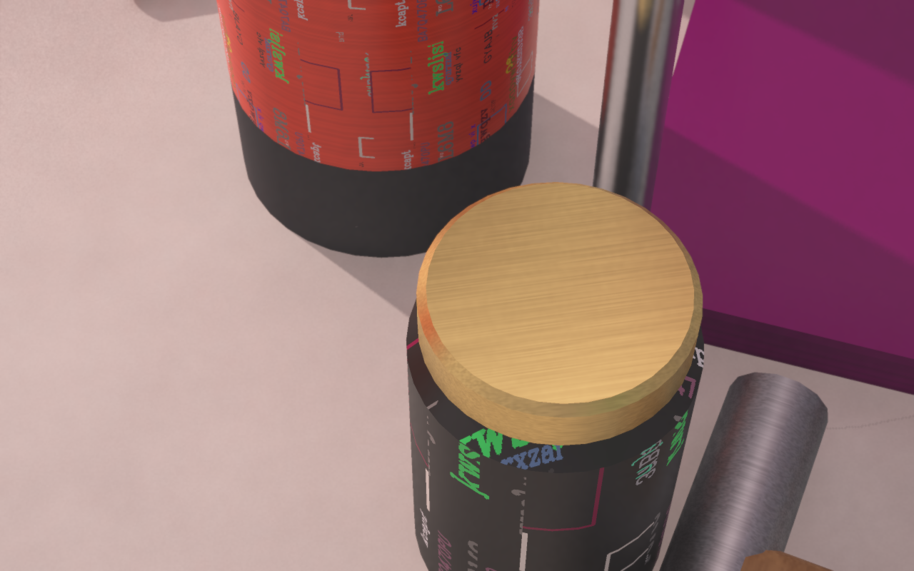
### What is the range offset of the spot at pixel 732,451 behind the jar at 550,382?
Just about 0.087 m.

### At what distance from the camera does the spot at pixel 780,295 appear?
0.443 m or so.

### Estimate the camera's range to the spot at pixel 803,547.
It's roughly 0.418 m from the lens.

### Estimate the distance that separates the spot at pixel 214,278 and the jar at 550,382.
~0.173 m

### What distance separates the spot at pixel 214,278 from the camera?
It's roughly 0.467 m from the lens.

